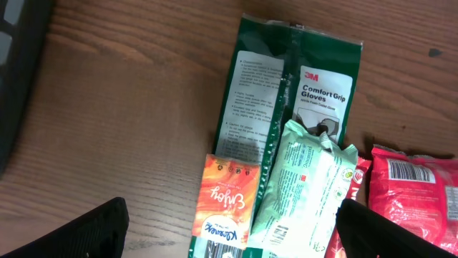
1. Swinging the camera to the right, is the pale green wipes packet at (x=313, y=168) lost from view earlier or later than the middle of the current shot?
Later
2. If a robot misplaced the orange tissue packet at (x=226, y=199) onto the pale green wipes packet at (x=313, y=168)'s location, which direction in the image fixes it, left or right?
Left
